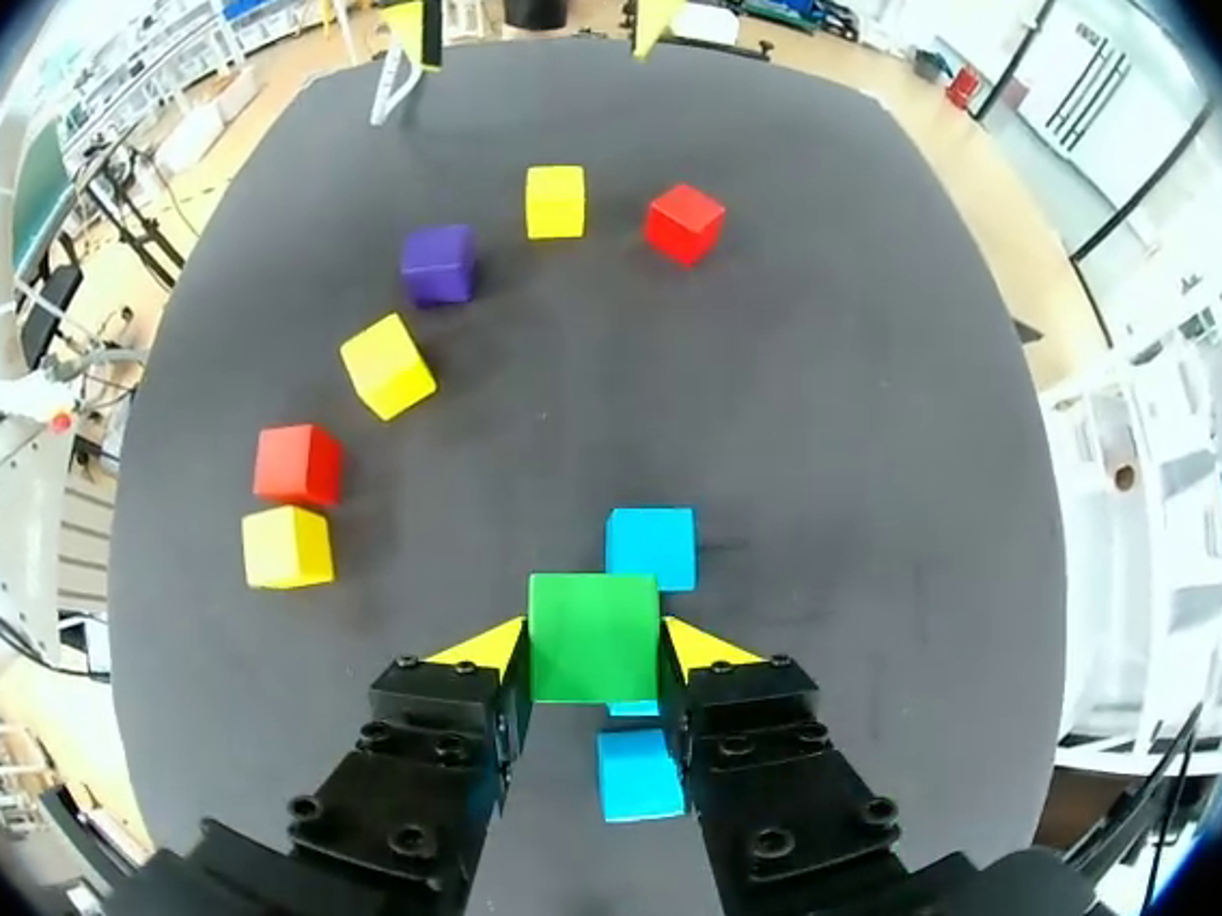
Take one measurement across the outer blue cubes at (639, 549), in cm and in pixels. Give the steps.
Real size ≈ 3.3 cm
Edges: (606, 549), (697, 549)
Apparent size = 697 - 606 = 91 px
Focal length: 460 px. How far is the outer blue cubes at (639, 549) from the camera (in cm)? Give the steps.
Distance = focal length * real size / apparent size = 460 * 3.3 / 91 = 16.7 cm
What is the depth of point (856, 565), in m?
0.193
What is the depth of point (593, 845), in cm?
14.8
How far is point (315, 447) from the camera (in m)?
0.165
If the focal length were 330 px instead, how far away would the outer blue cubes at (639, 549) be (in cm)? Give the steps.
Distance = focal length * real size / apparent size = 330 * 3.3 / 91 = 12.0 cm
